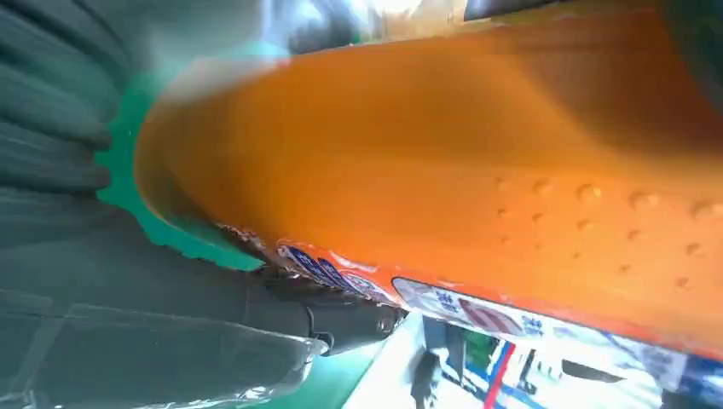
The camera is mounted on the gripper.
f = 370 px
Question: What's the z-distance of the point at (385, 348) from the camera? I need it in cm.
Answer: Roughly 79cm.

